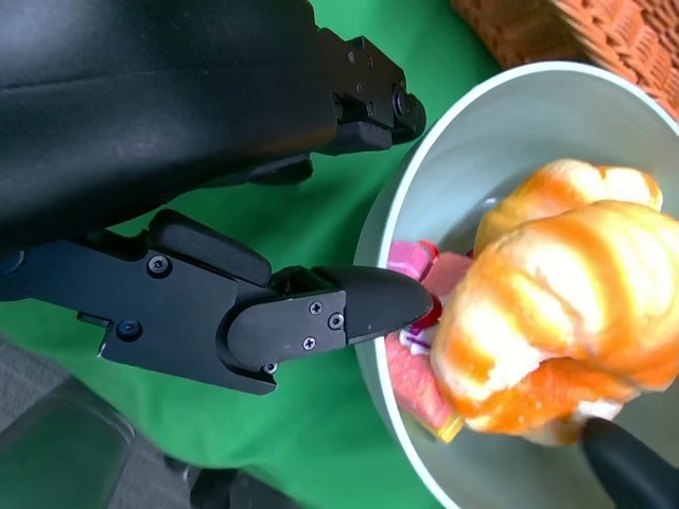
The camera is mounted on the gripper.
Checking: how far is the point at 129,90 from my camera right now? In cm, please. 6.4cm from the camera.
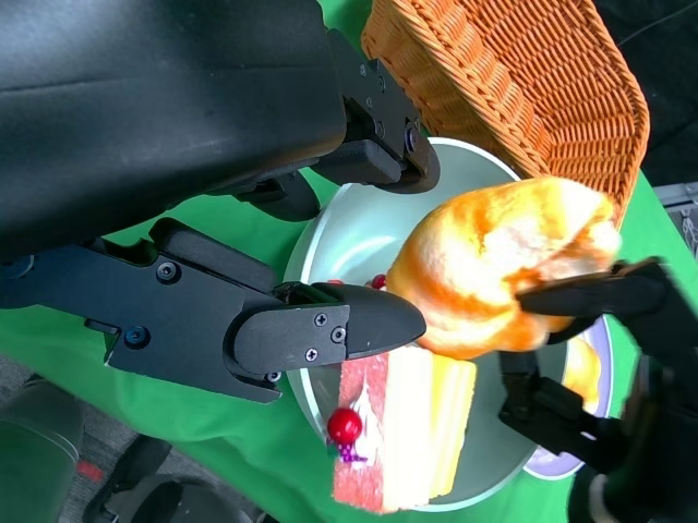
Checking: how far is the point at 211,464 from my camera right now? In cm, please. 25.9cm from the camera.
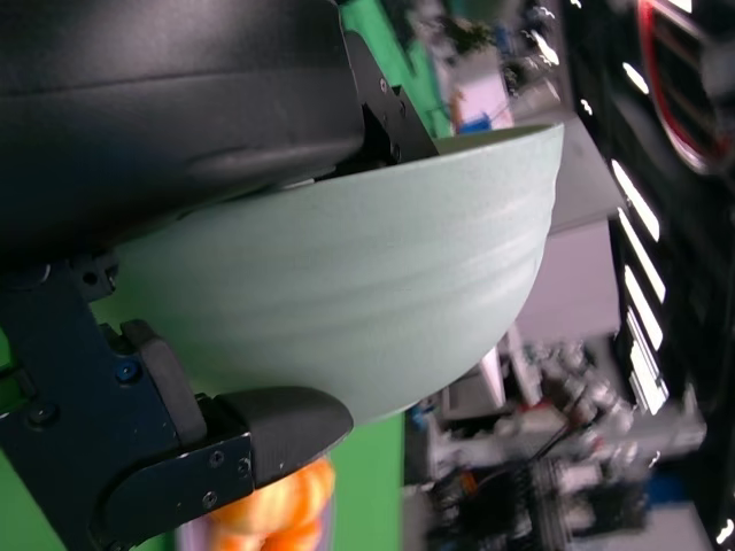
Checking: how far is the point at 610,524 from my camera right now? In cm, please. 256.4cm from the camera.
